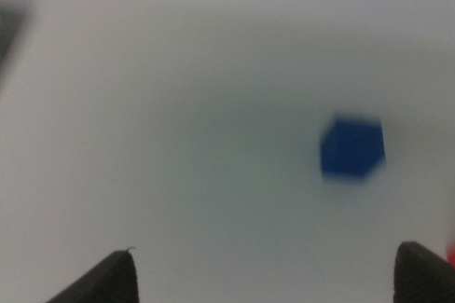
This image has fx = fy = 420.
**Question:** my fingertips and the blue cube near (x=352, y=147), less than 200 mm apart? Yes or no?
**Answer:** No

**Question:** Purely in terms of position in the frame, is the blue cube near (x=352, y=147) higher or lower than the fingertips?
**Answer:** Higher

